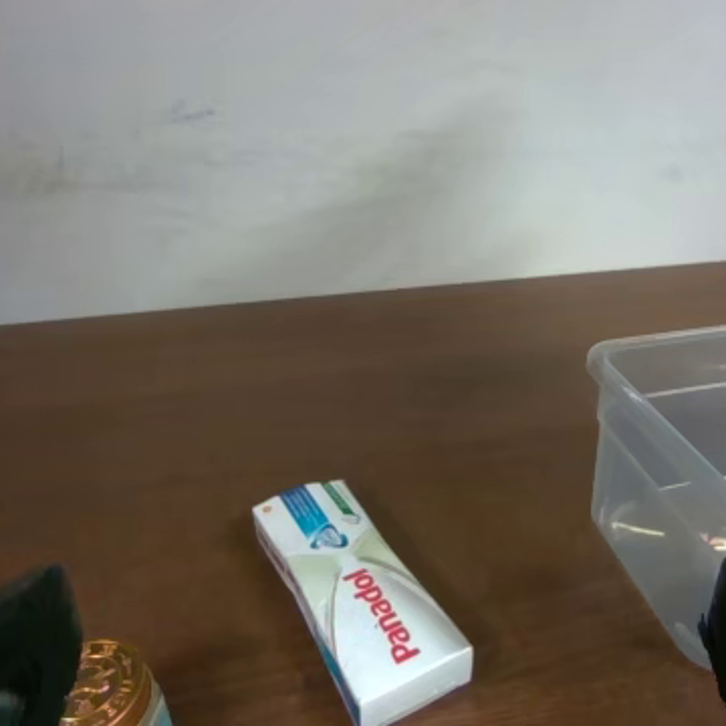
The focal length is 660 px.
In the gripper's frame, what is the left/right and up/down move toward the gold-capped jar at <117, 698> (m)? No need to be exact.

Go 0.09 m to the left and 0.12 m down.

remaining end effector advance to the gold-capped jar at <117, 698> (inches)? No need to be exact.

Approximately 3 in.

